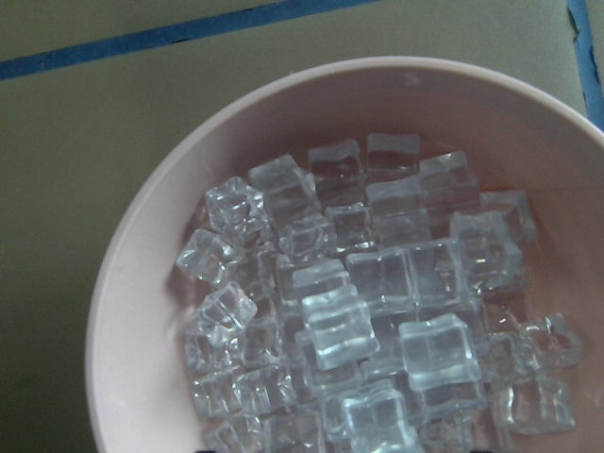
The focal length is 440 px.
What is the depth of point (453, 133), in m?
0.177
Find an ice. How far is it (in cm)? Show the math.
Location: (535, 406)
Endpoints: (494, 414), (570, 399)
Apparent size = sqrt((570 - 494)**2 + (414 - 399)**2) = 77 px
Real size ~ 3.2 cm
Distance from the camera = focal length * real size / apparent size = 440 * 3.2 / 77 = 18.3 cm
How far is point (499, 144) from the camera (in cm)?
17.0
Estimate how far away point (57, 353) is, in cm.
24.4
